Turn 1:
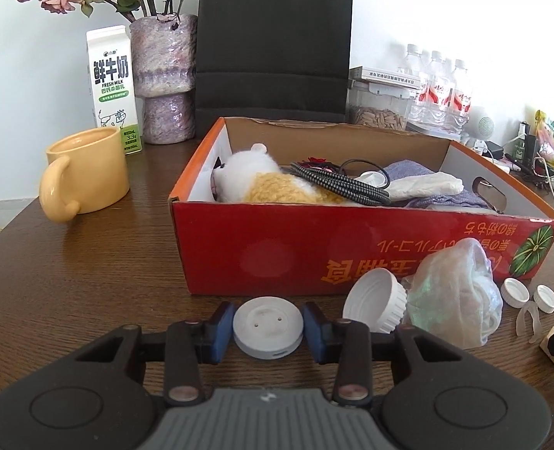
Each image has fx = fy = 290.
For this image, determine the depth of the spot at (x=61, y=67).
approximately 45.9 cm
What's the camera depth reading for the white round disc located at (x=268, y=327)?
approximately 13.4 cm
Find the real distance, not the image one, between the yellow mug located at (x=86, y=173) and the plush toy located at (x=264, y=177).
approximately 19.5 cm
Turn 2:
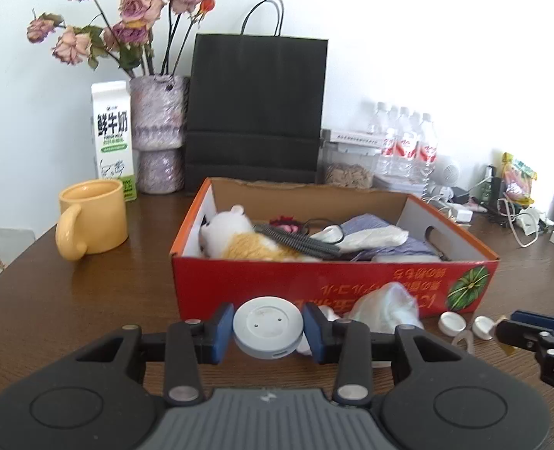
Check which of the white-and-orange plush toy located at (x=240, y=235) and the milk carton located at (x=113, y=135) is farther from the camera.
the milk carton
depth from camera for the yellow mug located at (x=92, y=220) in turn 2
approximately 30.5 cm
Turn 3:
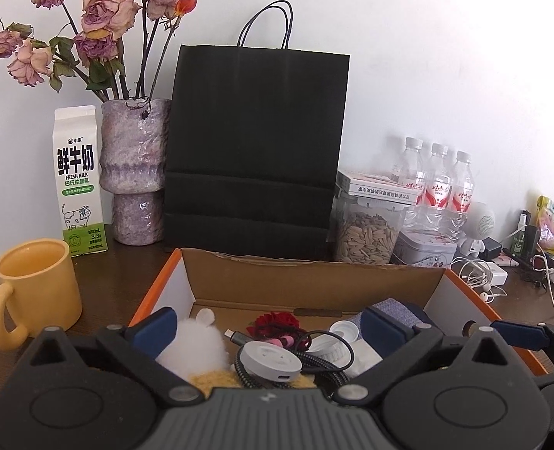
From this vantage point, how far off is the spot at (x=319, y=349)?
approximately 23.4 cm
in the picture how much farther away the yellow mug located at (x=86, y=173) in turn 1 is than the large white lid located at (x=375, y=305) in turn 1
approximately 11.1 cm
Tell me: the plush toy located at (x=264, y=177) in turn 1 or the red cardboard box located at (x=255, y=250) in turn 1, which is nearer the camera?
the red cardboard box
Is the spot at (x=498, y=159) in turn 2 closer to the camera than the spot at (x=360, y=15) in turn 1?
no
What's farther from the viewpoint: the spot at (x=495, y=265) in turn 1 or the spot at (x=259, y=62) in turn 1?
the spot at (x=259, y=62) in turn 1
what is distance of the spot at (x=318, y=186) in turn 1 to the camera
approximately 20.9 cm
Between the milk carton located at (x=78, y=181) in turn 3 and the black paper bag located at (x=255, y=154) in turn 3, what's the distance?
approximately 27.2 cm
